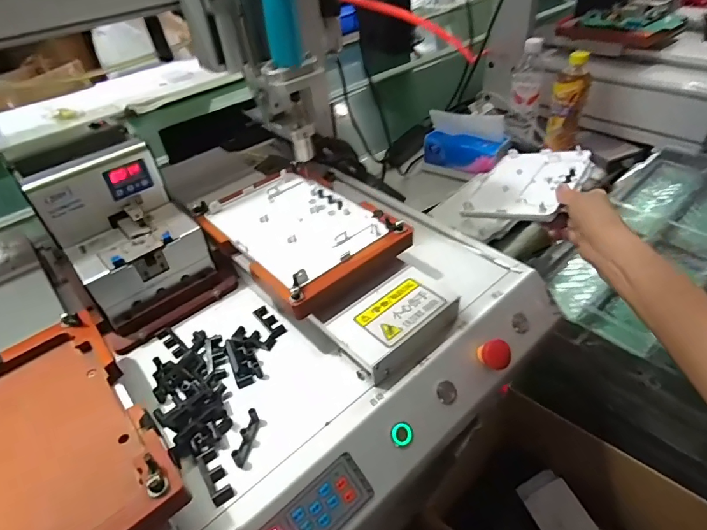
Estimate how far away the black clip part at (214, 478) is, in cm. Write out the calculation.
Endpoints: (203, 454), (226, 502)
Physical span: about 4.2 cm
Apparent span = sqrt((226 - 203)^2 + (502 - 454)^2) = 53 px
Focal length: about 430 px
Depth = focal length * physical span / apparent span = 430 * 4.2 / 53 = 34.1 cm
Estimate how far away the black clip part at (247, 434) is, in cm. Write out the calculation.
Endpoints: (256, 410), (236, 465)
Physical span: about 4.8 cm
Apparent span = sqrt((256 - 236)^2 + (465 - 410)^2) = 59 px
Depth = focal length * physical span / apparent span = 430 * 4.8 / 59 = 35.0 cm
